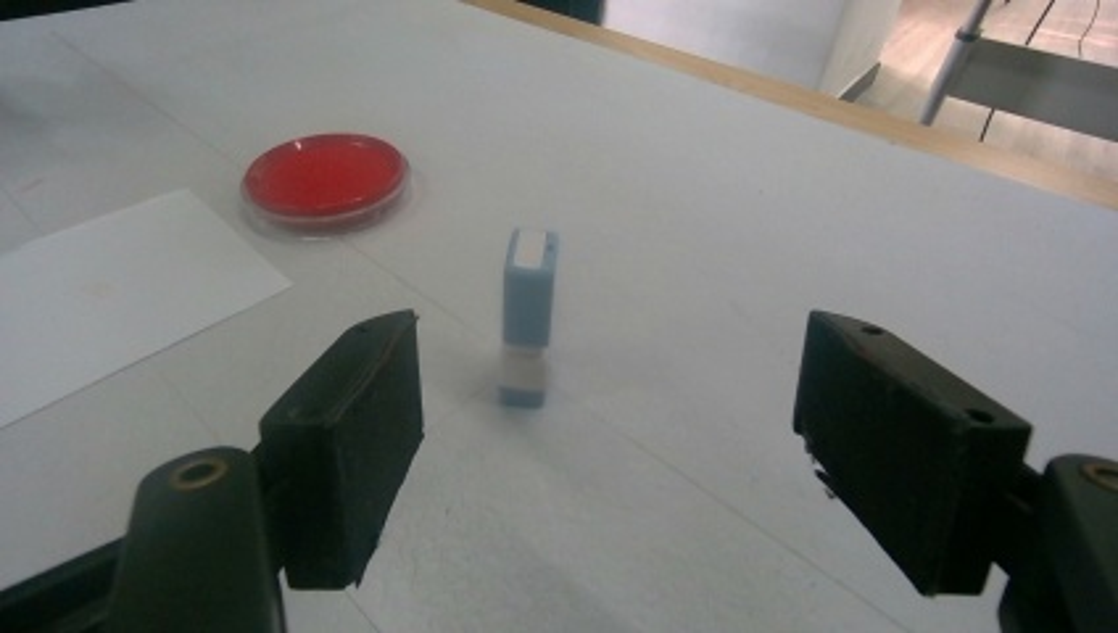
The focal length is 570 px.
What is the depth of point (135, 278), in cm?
24.1
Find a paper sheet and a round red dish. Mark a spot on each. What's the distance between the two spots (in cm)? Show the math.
Paper sheet: at (125, 283), depth ≈ 23.9 cm
Round red dish: at (323, 180), depth ≈ 28.0 cm
Difference in the image plane ≈ 8.5 cm
Depth difference = 28.0 − 23.9 = 4.1 cm
Straight-line distance = √(difference in the image plane² + depth difference²) = √(8.5² + 4.1²) = 9.4 cm
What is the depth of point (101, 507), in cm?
16.8
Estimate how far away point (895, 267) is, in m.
0.271
